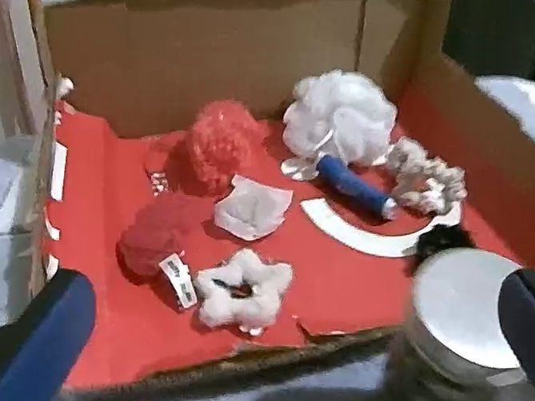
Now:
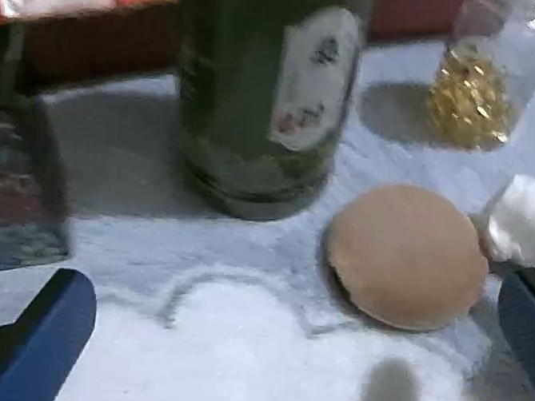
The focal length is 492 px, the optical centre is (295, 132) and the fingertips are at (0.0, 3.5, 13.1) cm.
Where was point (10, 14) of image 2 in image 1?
[189, 306]
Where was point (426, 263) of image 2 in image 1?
out of view
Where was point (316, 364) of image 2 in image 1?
out of view
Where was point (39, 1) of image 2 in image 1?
[217, 301]
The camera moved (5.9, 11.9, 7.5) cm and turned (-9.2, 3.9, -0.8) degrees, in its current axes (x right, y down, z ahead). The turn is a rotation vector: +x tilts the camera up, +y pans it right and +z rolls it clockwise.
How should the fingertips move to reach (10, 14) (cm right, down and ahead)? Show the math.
Match in image 1: (189, 306)
Lens distortion: too large to triangulate
Estimated depth: about 21.5 cm
Right of the camera: about -14.5 cm
Down from the camera: about -6.0 cm
Offset = (right, down, depth) - fingertips = (-14.5, -6.0, 21.5) - (0.0, 3.5, 13.1) = (-14.5, -9.5, 8.4) cm
Between the fingers? no
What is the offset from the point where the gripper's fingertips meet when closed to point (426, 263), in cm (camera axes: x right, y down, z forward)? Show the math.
Match in image 1: out of view, so can't triangulate
Estimated depth: about 14.8 cm
Right of the camera: about 4.1 cm
Down from the camera: about 4.1 cm
Offset = (right, down, depth) - fingertips = (4.1, 4.1, 14.8) - (0.0, 3.5, 13.1) = (4.1, 0.6, 1.7) cm
Between the fingers? maybe
